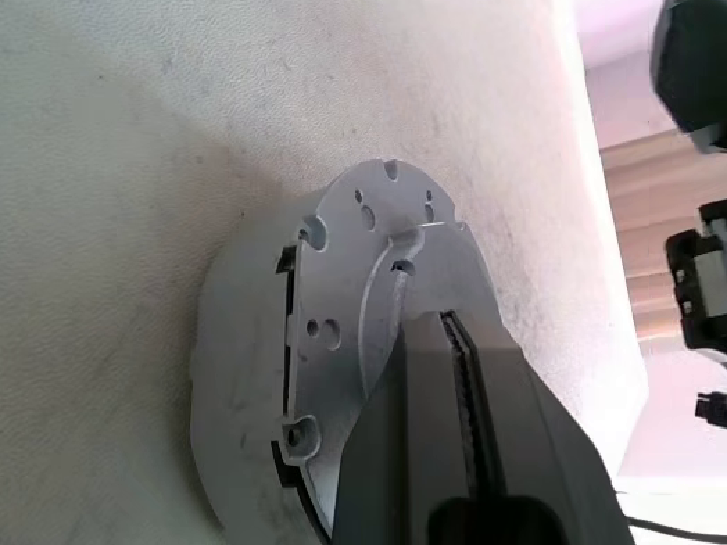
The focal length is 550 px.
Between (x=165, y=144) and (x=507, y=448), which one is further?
(x=165, y=144)

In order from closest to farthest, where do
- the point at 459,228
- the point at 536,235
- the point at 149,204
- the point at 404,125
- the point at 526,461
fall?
the point at 526,461 → the point at 149,204 → the point at 459,228 → the point at 404,125 → the point at 536,235

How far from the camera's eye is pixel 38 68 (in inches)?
3.81

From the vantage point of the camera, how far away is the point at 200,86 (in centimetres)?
12.6

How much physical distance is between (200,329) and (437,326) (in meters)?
0.046

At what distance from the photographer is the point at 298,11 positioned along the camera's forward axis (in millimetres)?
165

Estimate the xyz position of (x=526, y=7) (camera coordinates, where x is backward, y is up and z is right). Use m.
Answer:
(-0.403, 0.201, 0.124)

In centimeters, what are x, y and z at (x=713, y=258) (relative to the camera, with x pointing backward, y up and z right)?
(-15.2, 0.4, 10.2)

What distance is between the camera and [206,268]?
0.392 ft

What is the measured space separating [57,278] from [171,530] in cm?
5.0

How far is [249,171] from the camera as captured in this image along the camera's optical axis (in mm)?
136

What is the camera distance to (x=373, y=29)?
20.3 cm

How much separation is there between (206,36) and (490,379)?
0.107 metres

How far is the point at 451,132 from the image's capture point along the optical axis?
250 millimetres

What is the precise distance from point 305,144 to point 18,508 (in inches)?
4.34

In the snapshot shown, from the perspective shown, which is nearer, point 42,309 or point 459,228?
point 42,309

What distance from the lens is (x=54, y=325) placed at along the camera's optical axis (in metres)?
0.092

